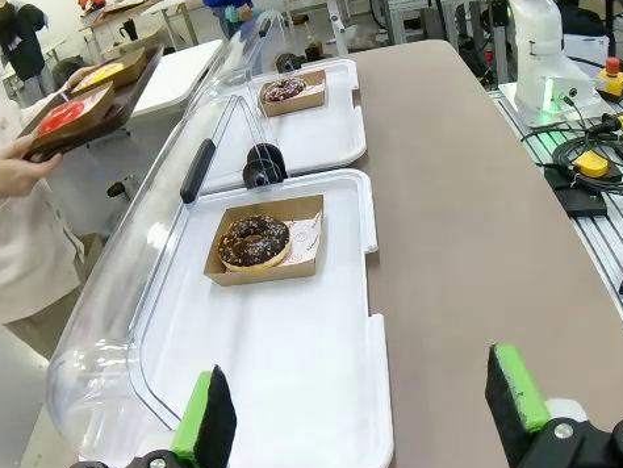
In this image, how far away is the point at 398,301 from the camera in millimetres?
502

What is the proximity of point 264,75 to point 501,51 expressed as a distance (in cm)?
185.3

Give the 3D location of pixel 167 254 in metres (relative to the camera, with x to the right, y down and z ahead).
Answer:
(-0.115, 0.016, 0.368)

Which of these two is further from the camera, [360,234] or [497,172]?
[497,172]

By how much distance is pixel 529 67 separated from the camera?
94.3cm

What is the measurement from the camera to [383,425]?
371 mm

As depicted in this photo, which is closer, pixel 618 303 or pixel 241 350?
pixel 241 350

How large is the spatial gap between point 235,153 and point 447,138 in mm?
366

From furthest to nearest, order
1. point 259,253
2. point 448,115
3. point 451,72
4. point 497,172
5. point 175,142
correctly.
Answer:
1. point 451,72
2. point 448,115
3. point 497,172
4. point 259,253
5. point 175,142

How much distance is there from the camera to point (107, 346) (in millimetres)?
305

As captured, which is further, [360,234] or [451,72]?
[451,72]

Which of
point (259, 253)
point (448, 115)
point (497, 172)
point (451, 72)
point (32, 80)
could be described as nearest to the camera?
point (259, 253)

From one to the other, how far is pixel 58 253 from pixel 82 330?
1.579 ft

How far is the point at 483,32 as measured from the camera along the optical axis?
8.340 feet

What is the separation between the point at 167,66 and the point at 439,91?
108.9cm

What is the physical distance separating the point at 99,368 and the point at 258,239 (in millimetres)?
315

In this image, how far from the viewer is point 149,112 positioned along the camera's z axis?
1.27m

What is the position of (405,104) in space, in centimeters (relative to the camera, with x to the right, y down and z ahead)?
(17.5, -24.0, 85.2)

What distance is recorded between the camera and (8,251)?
0.64 m

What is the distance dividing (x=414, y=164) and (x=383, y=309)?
0.914 feet

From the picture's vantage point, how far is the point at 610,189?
0.71 m

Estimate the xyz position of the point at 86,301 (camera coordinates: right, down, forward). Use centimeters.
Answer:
(-18.2, 5.5, 35.2)

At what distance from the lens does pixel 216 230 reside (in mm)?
664
